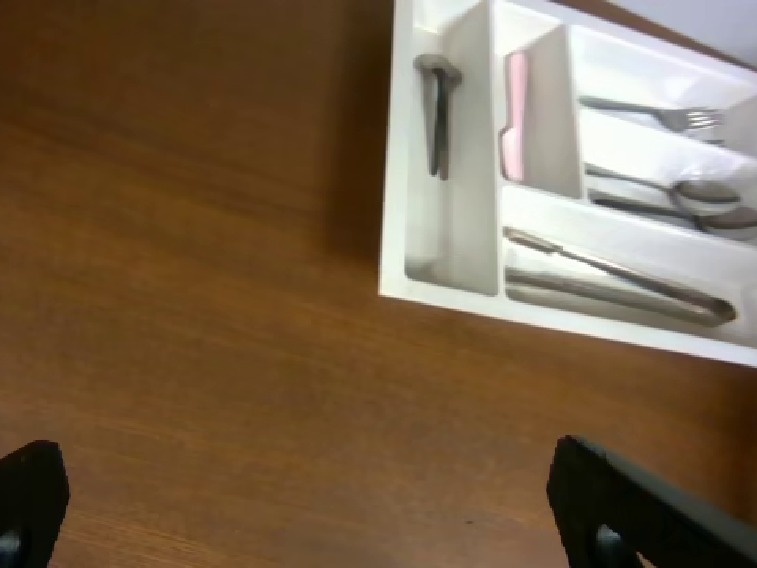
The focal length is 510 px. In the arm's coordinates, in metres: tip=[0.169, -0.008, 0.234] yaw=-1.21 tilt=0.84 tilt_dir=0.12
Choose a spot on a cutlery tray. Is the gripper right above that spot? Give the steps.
Cutlery tray: pixel (448, 254)
Spot straight below the gripper: (207, 470)
Error right in the image ≈ 0.179 m
Error up in the image ≈ 0.165 m
Image right, in the arm's axes = (cos(yaw), sin(yaw)) = (cos(-1.21), sin(-1.21)) = (0.353, -0.936)
Image up, in the arm's axes = (-sin(yaw), cos(yaw)) = (0.936, 0.353)
Move = error right * image right + error up * image up = 0.179 * (0.353, -0.936) + 0.165 * (0.936, 0.353) = (0.218, -0.109) m
New position = tip + move = (0.169, -0.008) + (0.218, -0.109) = (0.387, -0.117) m
Length of the move = sqrt(0.218^2 + (-0.109)^2) = 0.244 m
Lined up (within 0.02 m)? 0.244 >= 0.02, so no
